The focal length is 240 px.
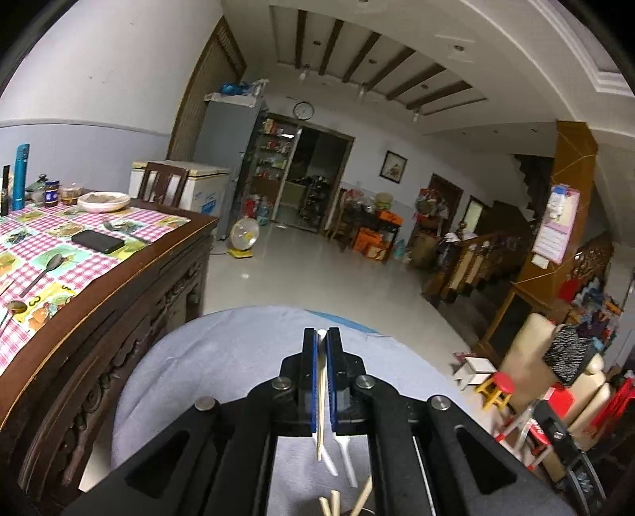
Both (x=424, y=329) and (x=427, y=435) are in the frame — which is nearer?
(x=427, y=435)

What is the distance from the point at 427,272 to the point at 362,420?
504.5 centimetres

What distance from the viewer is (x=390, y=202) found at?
175.51 inches

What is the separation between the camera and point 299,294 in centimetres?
228.5

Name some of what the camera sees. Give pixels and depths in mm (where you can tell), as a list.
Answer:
- thin wooden chopstick (320, 433)
- carved wooden sideboard (119, 302): 298 mm

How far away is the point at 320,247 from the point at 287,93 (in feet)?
9.885

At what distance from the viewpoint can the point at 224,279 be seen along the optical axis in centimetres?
208.8

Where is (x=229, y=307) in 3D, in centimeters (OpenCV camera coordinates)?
(-66.2, 26.4, 175.1)

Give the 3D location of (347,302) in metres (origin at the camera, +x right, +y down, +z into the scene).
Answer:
(0.302, 0.305, 2.440)

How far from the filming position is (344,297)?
2.526 m

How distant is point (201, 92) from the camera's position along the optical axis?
1921 mm

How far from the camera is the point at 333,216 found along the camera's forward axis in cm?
463.3

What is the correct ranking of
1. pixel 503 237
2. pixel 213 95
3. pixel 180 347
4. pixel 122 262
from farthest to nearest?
pixel 503 237 > pixel 213 95 > pixel 180 347 > pixel 122 262

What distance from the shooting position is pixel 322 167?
4649 mm

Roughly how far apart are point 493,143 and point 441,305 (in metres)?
3.220

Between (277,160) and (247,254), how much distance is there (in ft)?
7.961

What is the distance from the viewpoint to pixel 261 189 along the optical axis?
172.34 inches

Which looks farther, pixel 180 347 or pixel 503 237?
pixel 503 237
